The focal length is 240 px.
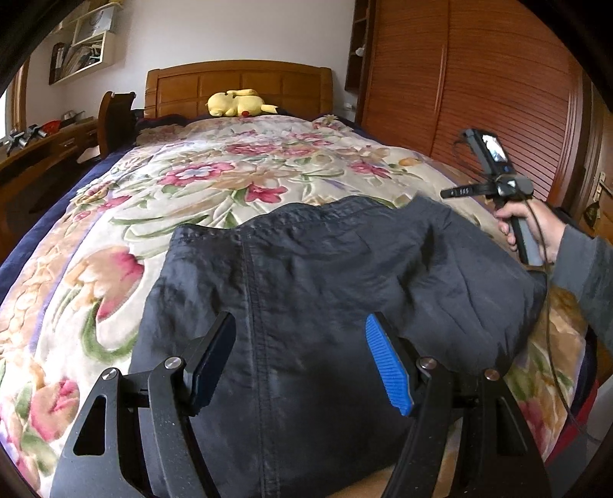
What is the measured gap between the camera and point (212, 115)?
3.947 feet

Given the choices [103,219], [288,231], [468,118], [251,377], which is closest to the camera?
[251,377]

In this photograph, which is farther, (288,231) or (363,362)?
(288,231)

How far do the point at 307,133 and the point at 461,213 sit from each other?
2.942 ft

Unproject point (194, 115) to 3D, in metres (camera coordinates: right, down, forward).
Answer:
(-0.710, -0.961, 1.260)

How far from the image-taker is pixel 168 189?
1.511ft

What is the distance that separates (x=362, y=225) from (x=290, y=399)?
0.243 metres

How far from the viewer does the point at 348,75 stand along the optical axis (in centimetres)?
147.4

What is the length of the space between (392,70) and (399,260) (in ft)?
4.621

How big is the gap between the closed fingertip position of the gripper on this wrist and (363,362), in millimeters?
59

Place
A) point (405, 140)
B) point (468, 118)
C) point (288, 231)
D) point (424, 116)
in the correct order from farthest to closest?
point (405, 140)
point (424, 116)
point (468, 118)
point (288, 231)

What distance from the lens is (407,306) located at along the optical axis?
0.682 feet

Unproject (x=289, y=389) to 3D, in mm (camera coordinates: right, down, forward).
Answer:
(-6, 78, 126)

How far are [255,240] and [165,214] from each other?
22.4cm

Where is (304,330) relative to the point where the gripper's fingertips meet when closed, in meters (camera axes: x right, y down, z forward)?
(0.003, 0.018, 0.037)

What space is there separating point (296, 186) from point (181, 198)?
248mm

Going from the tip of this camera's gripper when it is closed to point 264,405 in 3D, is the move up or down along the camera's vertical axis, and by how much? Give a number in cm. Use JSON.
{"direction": "down", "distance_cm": 5.0}

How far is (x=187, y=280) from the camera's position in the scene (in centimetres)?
18.8

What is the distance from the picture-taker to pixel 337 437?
0.105 m

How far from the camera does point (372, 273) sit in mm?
239

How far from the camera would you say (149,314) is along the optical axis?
0.514 feet

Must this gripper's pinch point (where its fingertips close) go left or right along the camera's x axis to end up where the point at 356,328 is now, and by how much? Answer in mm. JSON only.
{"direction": "right", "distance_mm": 44}

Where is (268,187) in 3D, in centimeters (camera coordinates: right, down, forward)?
(-6.8, -15.4, 49.2)

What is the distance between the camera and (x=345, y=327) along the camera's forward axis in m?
0.175

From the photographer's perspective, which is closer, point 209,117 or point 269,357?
point 269,357

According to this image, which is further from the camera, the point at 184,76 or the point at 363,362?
the point at 184,76

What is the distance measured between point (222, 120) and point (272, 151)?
0.684 metres
